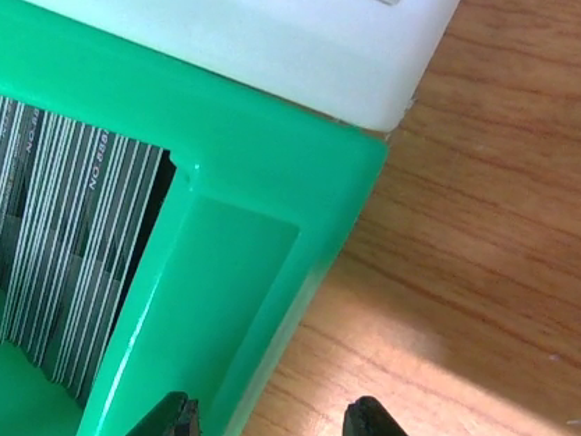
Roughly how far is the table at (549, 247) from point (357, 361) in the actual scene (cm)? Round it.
4 centimetres
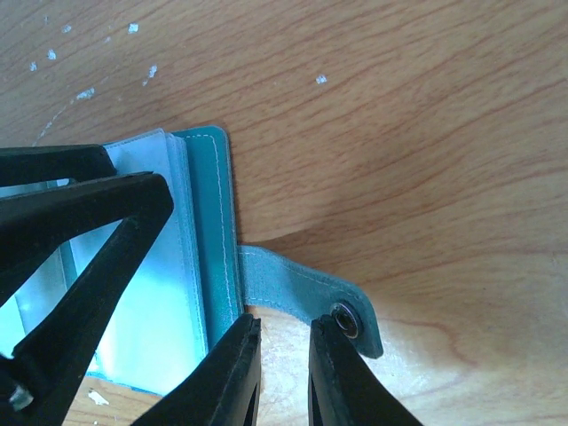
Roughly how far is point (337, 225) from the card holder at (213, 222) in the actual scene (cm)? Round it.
4 centimetres
